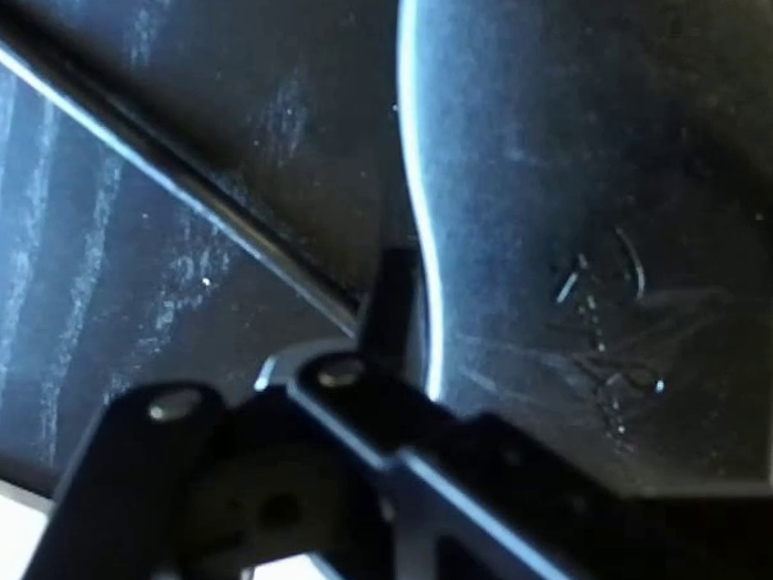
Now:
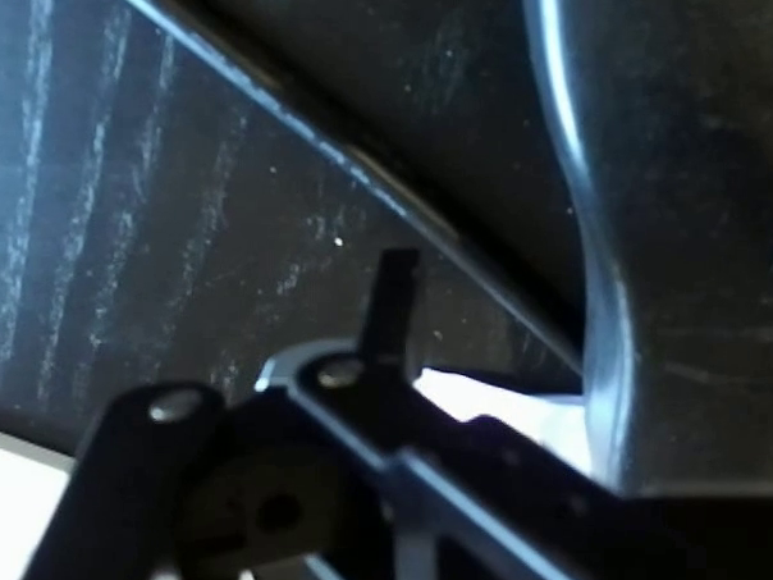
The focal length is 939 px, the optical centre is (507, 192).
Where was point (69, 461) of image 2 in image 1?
out of view
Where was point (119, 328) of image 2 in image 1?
[22, 357]
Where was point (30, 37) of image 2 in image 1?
out of view
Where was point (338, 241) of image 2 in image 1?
[206, 281]
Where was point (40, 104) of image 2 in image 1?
out of view
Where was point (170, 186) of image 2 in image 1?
[58, 230]
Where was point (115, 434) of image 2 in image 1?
on the gripper
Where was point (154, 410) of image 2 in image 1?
on the gripper
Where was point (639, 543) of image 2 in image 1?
on the gripper
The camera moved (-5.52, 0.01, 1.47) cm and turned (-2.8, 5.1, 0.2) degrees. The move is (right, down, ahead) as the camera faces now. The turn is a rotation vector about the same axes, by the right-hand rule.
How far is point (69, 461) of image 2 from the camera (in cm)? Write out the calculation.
Same point in image 1: out of view, so can't triangulate
Depth ≈ 22.6 cm
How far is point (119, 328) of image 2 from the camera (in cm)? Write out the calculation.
Same point in image 1: (22, 357)
Lens distortion: small
With the camera's turn undone = (22, 357) rotated by (2.8, -5.1, -0.2) degrees = (-84, 319)
Parallax in x = -84 − 119 = -203 px
Pixels from centre = -84 − 507 = -591 px
Depth = (focal length × move right − pixels from centre × move ahead) / parallax = (939 × (-5.52) − (-591) × 1.47) / (-203) = (-5183.28 − (-868.77)) / (-203) = -4314.51 / (-203) = 21.3 cm
